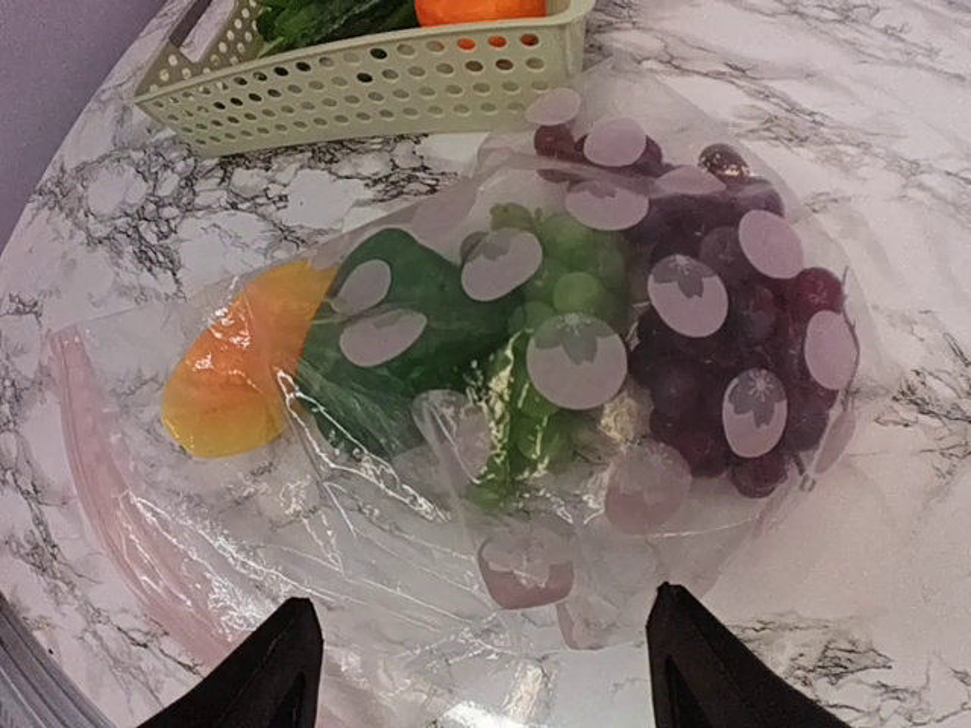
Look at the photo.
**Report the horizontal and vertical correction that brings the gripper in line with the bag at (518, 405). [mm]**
right 10 mm / up 12 mm

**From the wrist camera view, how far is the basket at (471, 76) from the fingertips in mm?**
approximately 234 mm

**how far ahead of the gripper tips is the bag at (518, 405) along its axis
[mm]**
approximately 62 mm

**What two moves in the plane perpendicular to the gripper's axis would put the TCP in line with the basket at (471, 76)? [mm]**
left 3 mm / up 109 mm

